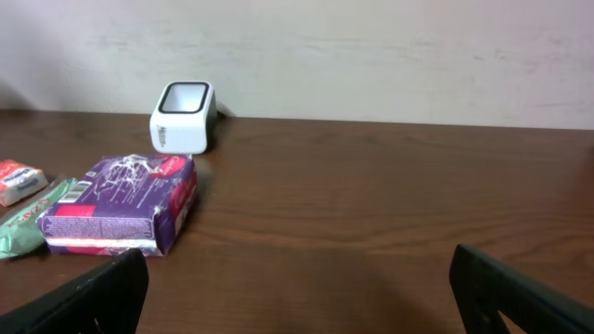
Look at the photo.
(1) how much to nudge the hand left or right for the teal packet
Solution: left 10.2 inches
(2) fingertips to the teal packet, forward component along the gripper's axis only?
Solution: 6.1 inches
